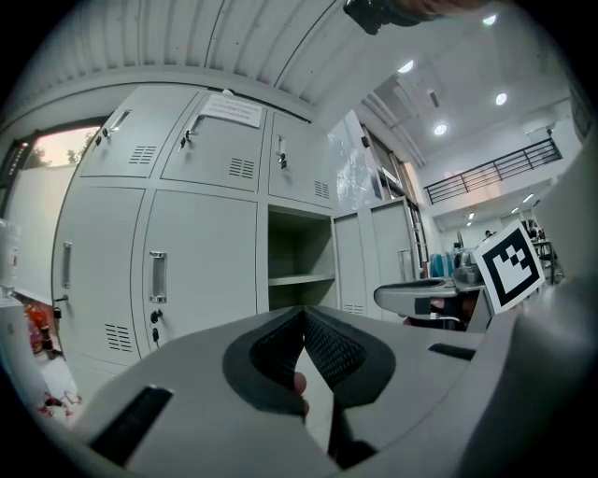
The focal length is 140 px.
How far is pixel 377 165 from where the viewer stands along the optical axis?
9.155 feet

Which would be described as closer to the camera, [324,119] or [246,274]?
[246,274]

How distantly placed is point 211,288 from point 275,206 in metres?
0.27

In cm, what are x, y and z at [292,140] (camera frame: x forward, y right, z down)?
(47.6, -2.8, -37.8)

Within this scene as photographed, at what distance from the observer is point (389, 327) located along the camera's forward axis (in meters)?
0.07

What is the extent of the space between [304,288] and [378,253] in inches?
17.88

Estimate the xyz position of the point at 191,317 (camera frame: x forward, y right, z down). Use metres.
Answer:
(0.230, -0.230, 0.167)

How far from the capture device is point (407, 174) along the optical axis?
5.04m

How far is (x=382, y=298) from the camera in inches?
6.20

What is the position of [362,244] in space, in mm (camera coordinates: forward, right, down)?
(417, 192, 16)

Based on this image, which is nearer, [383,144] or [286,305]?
[286,305]

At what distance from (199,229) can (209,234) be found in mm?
27

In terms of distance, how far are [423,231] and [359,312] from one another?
5.99 metres

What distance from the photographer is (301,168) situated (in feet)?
1.53

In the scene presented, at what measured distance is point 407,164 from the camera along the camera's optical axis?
16.497ft

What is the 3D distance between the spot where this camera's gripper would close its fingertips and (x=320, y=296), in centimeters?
52.9

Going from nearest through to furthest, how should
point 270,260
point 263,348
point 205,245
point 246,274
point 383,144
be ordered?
point 263,348, point 205,245, point 246,274, point 270,260, point 383,144

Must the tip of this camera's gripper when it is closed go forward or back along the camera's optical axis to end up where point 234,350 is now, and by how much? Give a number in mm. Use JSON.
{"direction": "back", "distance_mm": 59}

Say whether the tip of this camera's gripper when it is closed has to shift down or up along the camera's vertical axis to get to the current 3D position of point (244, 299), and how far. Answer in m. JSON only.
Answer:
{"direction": "down", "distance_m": 0.086}

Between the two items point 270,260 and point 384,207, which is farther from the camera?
point 270,260

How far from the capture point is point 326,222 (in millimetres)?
588

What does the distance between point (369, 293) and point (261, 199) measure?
0.41 metres

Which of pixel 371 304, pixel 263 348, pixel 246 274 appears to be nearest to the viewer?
pixel 263 348

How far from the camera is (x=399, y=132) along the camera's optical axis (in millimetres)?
3658

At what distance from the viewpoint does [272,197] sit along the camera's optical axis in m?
0.39

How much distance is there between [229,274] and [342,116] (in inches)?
68.37

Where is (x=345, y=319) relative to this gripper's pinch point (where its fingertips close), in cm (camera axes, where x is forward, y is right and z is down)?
(-2.8, 2.1, -0.1)
